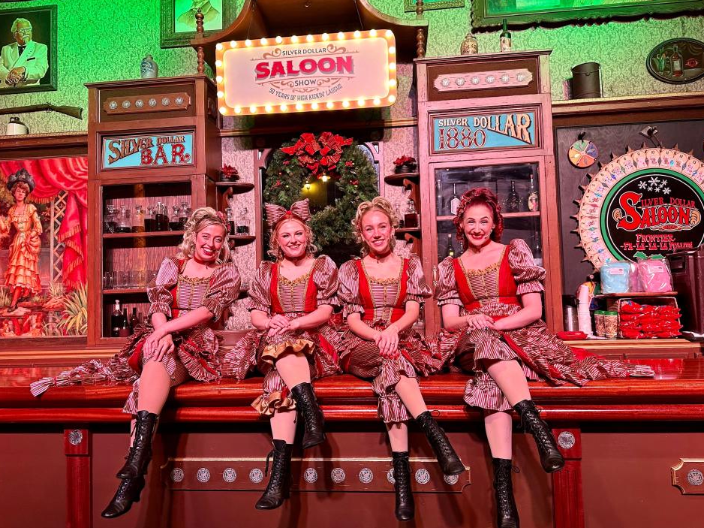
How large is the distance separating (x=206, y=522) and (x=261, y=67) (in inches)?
126

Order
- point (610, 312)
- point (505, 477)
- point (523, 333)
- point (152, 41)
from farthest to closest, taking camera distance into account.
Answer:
point (152, 41), point (610, 312), point (523, 333), point (505, 477)

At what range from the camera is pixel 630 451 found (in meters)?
2.20

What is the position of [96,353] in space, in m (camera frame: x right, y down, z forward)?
(-1.99, 0.69, 4.30)

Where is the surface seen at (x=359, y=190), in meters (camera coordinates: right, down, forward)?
(0.06, -0.59, 4.45)

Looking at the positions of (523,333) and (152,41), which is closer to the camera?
(523,333)

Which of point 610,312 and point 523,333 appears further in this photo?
point 610,312

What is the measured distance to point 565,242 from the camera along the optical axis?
14.9 feet

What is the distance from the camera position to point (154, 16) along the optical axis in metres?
5.11

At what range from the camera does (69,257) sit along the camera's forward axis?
16.1 feet

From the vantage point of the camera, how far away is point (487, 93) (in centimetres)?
412

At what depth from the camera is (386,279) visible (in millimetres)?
2703

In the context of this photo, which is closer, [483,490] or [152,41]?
[483,490]

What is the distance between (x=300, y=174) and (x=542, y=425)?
305 centimetres

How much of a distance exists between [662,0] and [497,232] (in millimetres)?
3306

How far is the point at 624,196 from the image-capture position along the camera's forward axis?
447 cm

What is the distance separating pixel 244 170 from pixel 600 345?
10.5 feet

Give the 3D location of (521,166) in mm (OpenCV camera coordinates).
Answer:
(1262, -727, 4108)

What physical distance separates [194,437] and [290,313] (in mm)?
723

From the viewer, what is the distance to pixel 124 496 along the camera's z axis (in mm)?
2055

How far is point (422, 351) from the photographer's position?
2582mm

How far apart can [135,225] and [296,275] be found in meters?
2.31

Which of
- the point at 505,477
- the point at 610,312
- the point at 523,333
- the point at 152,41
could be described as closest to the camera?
the point at 505,477
